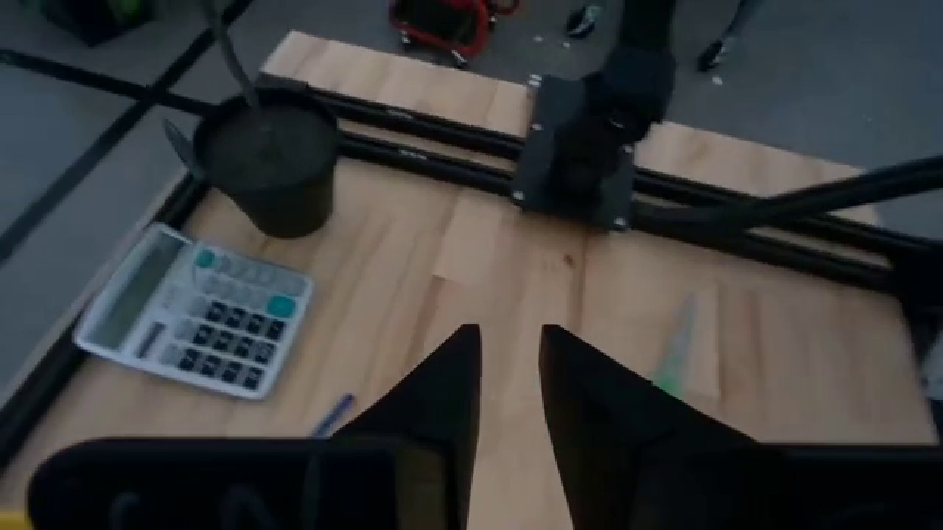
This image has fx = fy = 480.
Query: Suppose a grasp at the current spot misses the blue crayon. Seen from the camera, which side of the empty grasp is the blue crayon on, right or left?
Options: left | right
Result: left
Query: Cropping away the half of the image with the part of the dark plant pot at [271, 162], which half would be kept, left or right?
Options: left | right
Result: right
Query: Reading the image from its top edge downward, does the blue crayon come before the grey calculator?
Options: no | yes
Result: no
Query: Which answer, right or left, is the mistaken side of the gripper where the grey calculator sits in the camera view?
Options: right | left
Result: right
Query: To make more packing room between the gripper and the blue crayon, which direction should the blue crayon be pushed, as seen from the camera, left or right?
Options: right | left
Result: left
